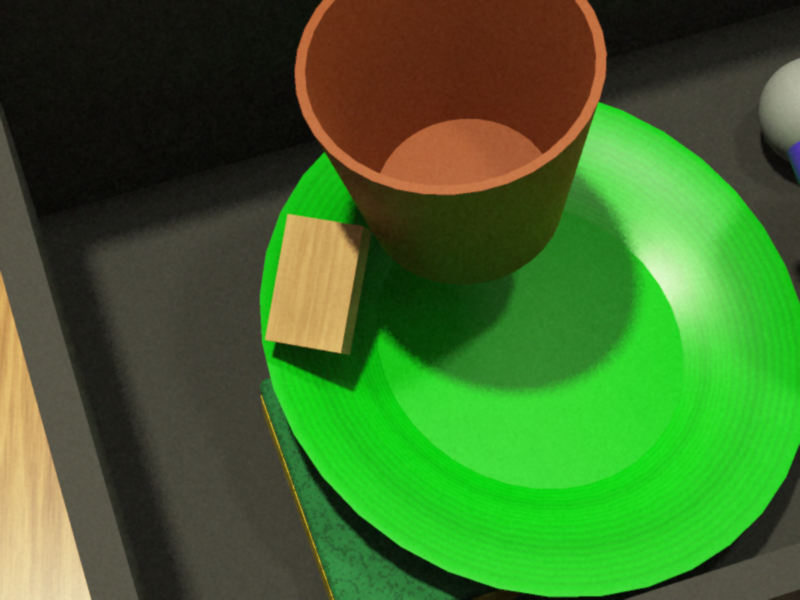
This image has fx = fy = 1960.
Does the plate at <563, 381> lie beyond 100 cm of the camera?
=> no
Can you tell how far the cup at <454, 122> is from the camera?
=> 64.8 cm
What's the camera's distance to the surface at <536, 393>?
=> 65.1 cm
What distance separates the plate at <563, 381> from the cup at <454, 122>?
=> 9.4 cm
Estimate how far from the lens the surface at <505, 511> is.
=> 62.4 cm
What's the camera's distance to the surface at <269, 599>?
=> 64.3 cm
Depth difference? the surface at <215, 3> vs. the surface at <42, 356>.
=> 12.4 cm
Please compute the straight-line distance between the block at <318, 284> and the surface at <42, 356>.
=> 13.4 cm
